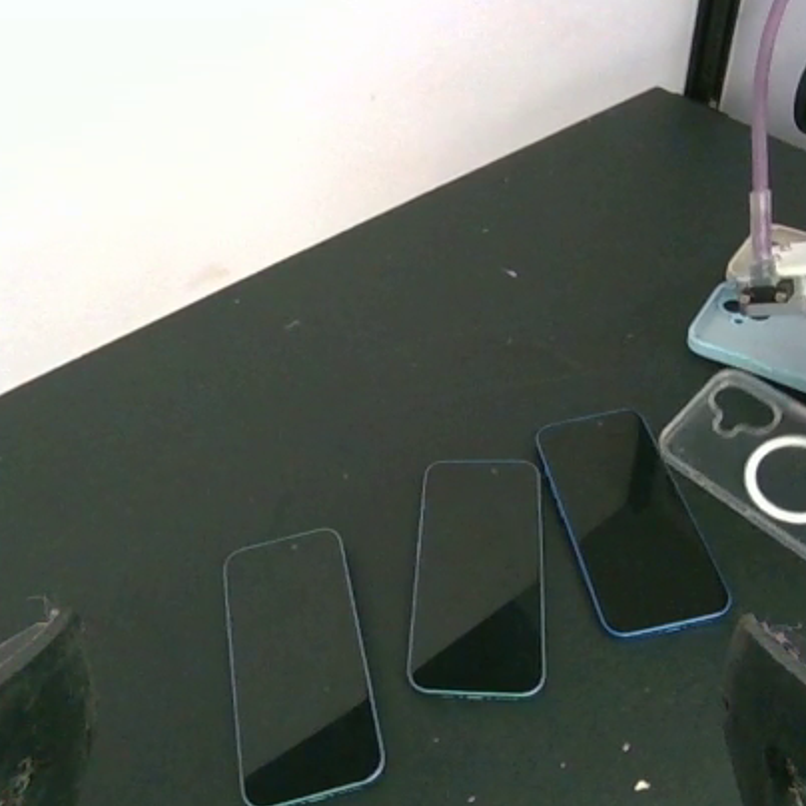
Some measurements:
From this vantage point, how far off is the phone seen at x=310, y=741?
The phone seen at x=310, y=741 sits about 390 millimetres away.
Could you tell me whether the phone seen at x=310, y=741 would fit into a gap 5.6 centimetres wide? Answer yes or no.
no
